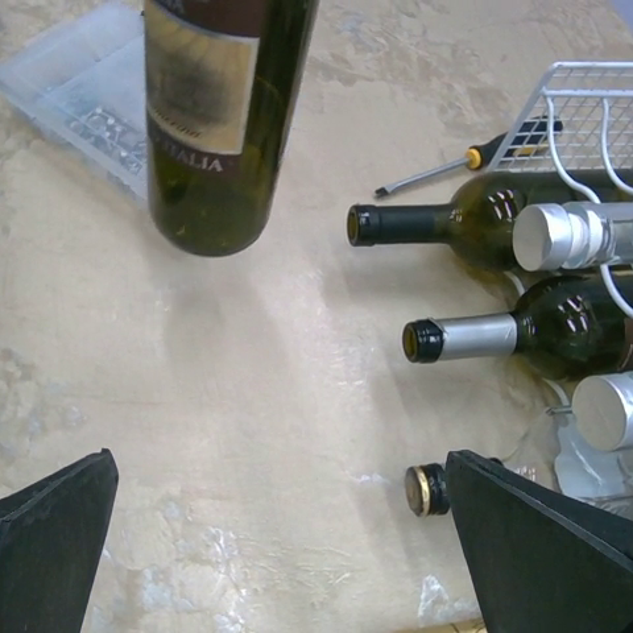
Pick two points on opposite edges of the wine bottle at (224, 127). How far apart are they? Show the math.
Real size ~ 6.7 cm
Endpoints: (148, 127), (288, 127)
Size in pixels = 288 - 148 = 140 px
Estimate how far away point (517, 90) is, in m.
0.579
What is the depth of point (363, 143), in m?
0.513
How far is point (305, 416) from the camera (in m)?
0.386
